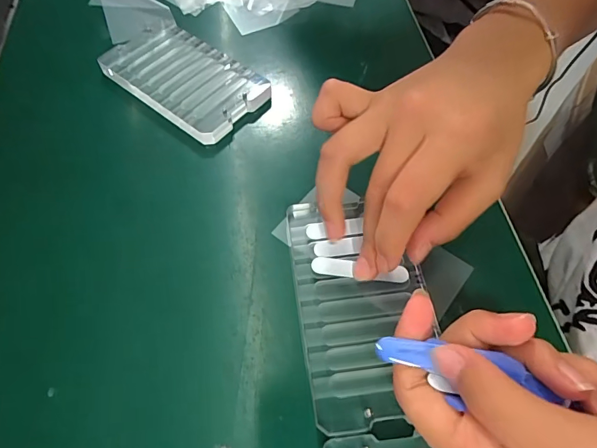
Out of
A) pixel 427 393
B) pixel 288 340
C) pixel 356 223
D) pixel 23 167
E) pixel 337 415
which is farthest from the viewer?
pixel 23 167

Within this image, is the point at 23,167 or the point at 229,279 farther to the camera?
the point at 23,167

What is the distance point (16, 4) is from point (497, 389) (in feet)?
1.51

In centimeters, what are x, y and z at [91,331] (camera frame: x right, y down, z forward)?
(-11.3, 5.9, 22.2)

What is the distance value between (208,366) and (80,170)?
6.34 inches

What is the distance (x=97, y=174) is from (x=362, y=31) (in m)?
0.24

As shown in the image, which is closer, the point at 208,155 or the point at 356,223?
the point at 356,223

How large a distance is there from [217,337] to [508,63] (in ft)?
0.69

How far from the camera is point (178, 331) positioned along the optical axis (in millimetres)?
222

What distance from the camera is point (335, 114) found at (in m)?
0.22

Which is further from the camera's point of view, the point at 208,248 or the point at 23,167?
the point at 23,167

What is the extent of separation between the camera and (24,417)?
20.0cm

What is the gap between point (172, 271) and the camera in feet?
0.78

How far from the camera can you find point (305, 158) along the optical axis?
0.922 ft

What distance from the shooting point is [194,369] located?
8.36 inches

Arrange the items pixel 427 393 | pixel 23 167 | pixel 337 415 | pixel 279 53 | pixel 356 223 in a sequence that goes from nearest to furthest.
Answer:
1. pixel 427 393
2. pixel 337 415
3. pixel 356 223
4. pixel 23 167
5. pixel 279 53

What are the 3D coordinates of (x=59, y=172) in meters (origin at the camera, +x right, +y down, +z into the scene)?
(-0.162, -0.035, 0.275)

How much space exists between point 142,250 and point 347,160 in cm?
13.3

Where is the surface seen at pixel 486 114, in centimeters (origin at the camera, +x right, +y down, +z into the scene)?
(8.4, -4.9, 18.7)

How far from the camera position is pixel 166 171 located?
274mm

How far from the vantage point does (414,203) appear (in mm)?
181

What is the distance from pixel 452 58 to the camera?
0.23 metres

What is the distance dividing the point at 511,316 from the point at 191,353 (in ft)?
0.50
